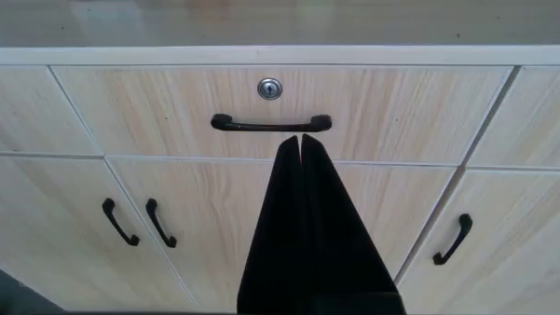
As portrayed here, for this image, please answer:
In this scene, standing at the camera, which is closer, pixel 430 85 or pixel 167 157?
pixel 430 85

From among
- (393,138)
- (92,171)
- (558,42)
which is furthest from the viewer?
(92,171)

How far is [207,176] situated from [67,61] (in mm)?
182

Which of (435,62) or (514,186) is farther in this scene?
(514,186)

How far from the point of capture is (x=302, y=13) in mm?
273

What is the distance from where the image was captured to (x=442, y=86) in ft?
0.852

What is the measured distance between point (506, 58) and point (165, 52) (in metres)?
0.274

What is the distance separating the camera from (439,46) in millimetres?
235

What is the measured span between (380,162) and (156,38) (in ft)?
0.831

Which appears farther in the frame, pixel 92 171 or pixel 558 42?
pixel 92 171

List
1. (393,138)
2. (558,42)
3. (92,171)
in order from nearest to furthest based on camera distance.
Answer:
(558,42) < (393,138) < (92,171)

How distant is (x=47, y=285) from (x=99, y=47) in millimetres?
878

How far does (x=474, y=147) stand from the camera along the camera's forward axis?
0.310 m

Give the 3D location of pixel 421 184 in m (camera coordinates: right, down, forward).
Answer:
(0.167, 0.032, 0.358)

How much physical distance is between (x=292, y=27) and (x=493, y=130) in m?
0.216

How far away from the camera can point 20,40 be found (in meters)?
0.261

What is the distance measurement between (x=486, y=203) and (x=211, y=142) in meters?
0.345

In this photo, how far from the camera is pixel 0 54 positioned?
0.864 ft

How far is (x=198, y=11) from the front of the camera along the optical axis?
281mm

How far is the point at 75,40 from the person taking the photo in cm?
25.7

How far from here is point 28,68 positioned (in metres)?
0.273

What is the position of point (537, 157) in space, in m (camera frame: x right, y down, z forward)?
(0.267, 0.000, 0.314)

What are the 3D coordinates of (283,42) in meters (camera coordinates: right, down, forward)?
(0.003, -0.092, 0.243)
